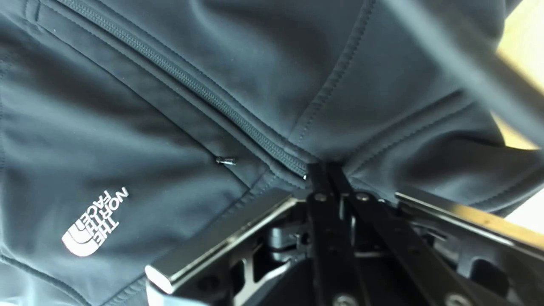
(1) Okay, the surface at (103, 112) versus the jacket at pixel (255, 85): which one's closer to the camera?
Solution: That would be the jacket at pixel (255, 85).
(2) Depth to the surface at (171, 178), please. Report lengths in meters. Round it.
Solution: Its depth is about 0.20 m.
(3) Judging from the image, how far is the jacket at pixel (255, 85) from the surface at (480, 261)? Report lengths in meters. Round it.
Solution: They're about 0.13 m apart.
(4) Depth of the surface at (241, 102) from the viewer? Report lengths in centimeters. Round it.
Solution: Maybe 18 cm.
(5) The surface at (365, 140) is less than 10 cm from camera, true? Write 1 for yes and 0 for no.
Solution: 0
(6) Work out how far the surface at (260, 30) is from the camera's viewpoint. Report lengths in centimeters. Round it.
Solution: Looks like 17 cm.
